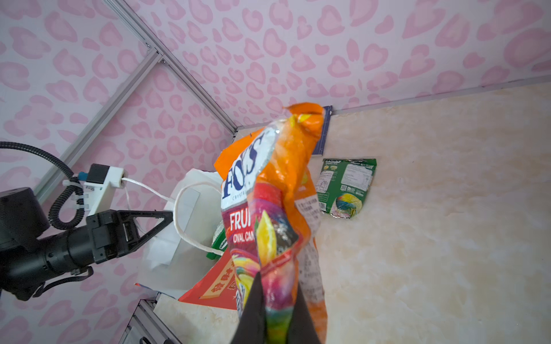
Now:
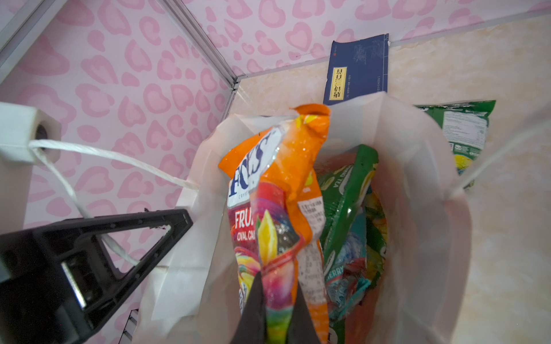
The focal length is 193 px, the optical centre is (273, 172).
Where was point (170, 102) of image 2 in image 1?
[185, 147]
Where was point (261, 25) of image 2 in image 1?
[249, 97]
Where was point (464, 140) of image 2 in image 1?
[353, 184]
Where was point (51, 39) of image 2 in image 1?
[118, 115]
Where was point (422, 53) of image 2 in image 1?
[349, 121]
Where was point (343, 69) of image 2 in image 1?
hidden
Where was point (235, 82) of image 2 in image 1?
[235, 131]
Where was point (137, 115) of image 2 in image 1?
[161, 157]
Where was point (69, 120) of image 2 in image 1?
[119, 161]
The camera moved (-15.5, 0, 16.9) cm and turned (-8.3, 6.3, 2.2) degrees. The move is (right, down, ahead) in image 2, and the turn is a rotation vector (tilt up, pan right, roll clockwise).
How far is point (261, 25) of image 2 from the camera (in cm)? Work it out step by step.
Match in image 1: (249, 97)
Lens distortion: small, but non-square pixels can throw off triangulation
Estimated depth ≈ 52.0 cm
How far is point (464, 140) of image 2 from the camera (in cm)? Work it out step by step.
Match in image 1: (353, 184)
Lens distortion: small
Without the rotation = (353, 184) rotated by (8.3, -6.3, -2.2) degrees = (329, 153)
Shift in x = 329 − 464 = -135 px
Pixels from centre = 329 − 273 = 56 px
Depth = (focal length × move right − pixels from centre × move ahead) ÷ shift = (193 × (-15.5) − 56 × 16.9) ÷ (-135) = (-2991.5 − 946.4) ÷ (-135) = -3937.9 ÷ (-135) = 29.2 cm
